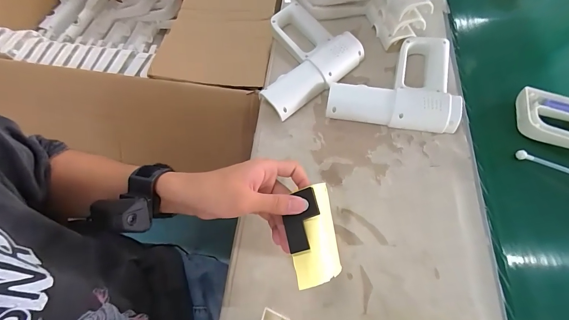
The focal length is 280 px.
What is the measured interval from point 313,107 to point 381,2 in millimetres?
231

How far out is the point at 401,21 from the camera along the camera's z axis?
1.542 ft

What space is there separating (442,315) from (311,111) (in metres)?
0.338

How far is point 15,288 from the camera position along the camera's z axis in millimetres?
216

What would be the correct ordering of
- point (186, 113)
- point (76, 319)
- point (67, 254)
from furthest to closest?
point (186, 113) → point (67, 254) → point (76, 319)

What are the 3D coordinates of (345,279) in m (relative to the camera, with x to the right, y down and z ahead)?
(0.079, 0.153, 0.359)

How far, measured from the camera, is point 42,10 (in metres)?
0.773

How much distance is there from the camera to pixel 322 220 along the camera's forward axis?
301 mm

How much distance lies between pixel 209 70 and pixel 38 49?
350 millimetres

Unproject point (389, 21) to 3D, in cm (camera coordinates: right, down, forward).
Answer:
(18.9, -24.9, 49.7)

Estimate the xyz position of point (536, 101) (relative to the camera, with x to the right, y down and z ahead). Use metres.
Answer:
(0.418, -0.098, 0.458)

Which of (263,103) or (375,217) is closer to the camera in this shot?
(375,217)

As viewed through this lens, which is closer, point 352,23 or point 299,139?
point 299,139

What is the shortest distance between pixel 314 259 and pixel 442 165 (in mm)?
259

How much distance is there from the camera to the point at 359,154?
0.437 metres

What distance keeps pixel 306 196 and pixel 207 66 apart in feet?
1.814

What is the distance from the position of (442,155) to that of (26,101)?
29.67 inches

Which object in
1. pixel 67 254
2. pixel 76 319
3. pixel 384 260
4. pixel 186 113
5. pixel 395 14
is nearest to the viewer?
pixel 76 319

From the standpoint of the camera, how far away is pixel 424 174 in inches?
16.19

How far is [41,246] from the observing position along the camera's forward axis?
268 millimetres

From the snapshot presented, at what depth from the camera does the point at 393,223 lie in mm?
387

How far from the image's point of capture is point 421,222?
1.253ft

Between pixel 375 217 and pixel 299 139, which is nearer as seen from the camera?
pixel 375 217
